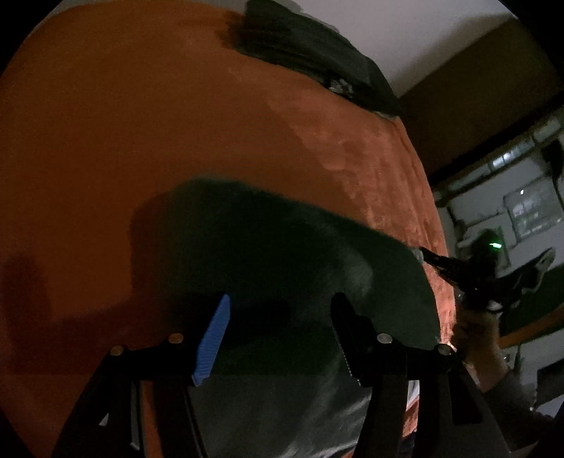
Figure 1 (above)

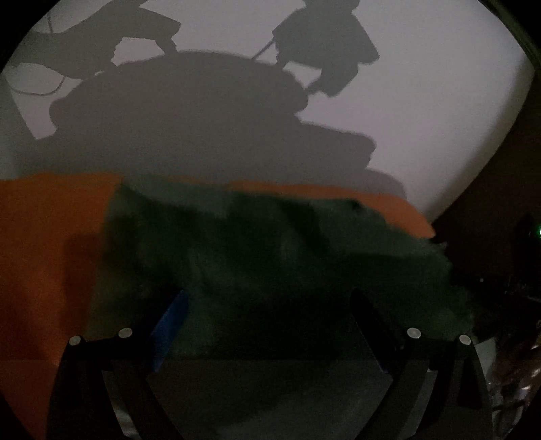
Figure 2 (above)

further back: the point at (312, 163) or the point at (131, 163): the point at (312, 163)
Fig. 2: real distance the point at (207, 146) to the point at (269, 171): 166 millimeters
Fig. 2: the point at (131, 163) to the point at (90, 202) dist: 163 millimeters
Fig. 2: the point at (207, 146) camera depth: 424 millimeters
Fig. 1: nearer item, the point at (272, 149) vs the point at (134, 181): the point at (134, 181)
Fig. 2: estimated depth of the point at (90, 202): 276 millimeters
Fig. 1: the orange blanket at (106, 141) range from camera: 183 millimeters
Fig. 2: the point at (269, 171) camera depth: 506 millimeters
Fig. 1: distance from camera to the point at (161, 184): 209 millimeters
